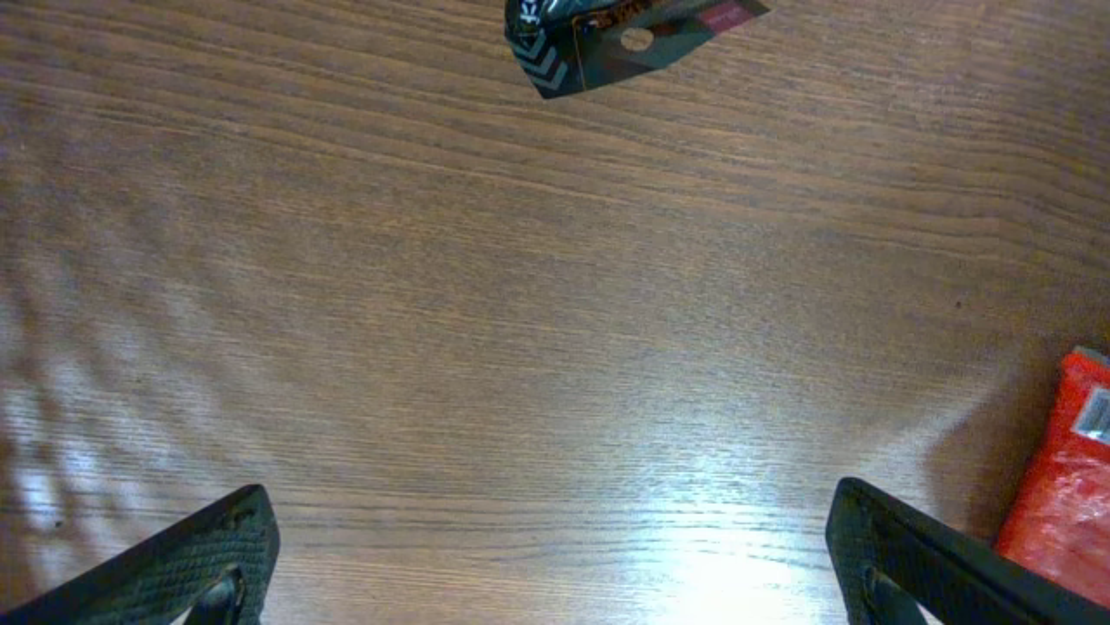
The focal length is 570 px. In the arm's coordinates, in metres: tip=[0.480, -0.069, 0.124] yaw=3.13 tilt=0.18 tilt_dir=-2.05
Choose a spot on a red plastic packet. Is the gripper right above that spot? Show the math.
Red plastic packet: pixel (1053, 539)
Where the gripper would land: (527, 301)
Error right in the picture ≈ 0.250 m
Error up in the picture ≈ -0.119 m
Picture right, in the arm's axes = (cos(yaw), sin(yaw)) = (cos(3.13), sin(3.13)) = (-1.000, 0.012)
Picture up, in the arm's axes = (-sin(yaw), cos(yaw)) = (-0.012, -1.000)
Move = error right × picture right + error up × picture up = 0.250 × (-1.000, 0.012) + (-0.119) × (-0.012, -1.000) = (-0.249, 0.122) m
Goal = tip + move = (0.480, -0.069) + (-0.249, 0.122) = (0.231, 0.053) m
Distance to move = √((-0.249)² + 0.122²) = 0.277 m
Lined up (within 0.02 m)? 0.277 ≥ 0.02, so no
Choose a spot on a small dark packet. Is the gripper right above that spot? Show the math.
Small dark packet: pixel (587, 44)
Where the gripper would land: (527, 301)
Error right in the picture ≈ 0.019 m
Error up in the picture ≈ 0.089 m
Picture right, in the arm's axes = (cos(yaw), sin(yaw)) = (cos(3.13), sin(3.13)) = (-1.000, 0.012)
Picture up, in the arm's axes = (-sin(yaw), cos(yaw)) = (-0.012, -1.000)
Move = error right × picture right + error up × picture up = 0.019 × (-1.000, 0.012) + 0.089 × (-0.012, -1.000) = (-0.020, -0.089) m
Goal = tip + move = (0.480, -0.069) + (-0.020, -0.089) = (0.460, -0.158) m
Distance to move = √((-0.020)² + (-0.089)²) = 0.091 m
Lined up (within 0.02 m)? 0.091 ≥ 0.02, so no
